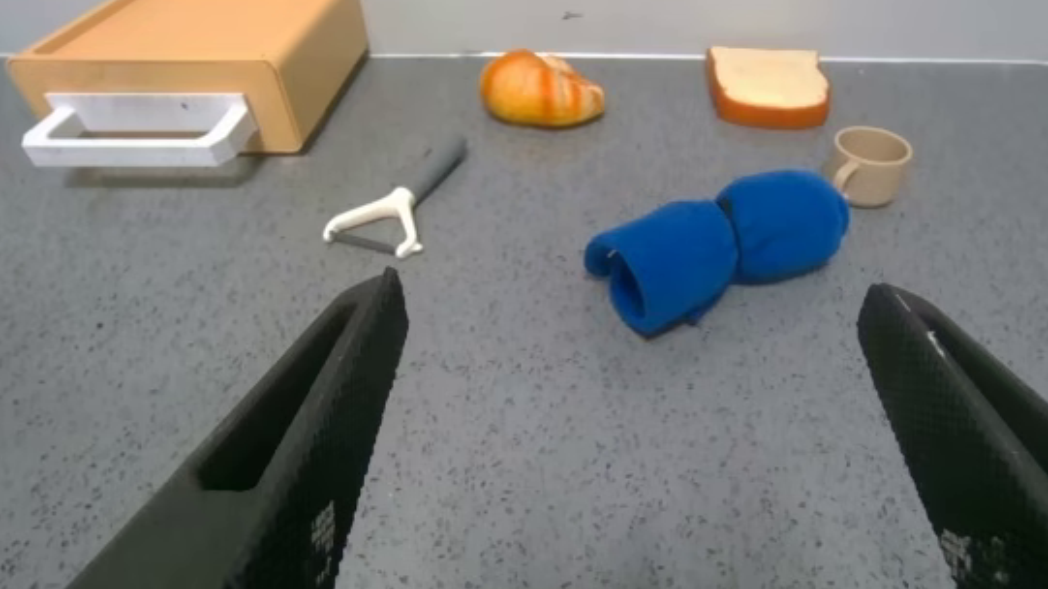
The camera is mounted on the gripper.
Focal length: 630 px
Give the depth of the white handle near (212, 115) relative to the camera.
That's 47 cm.
The white handle near (212, 115): how long?
It's 15 cm long.
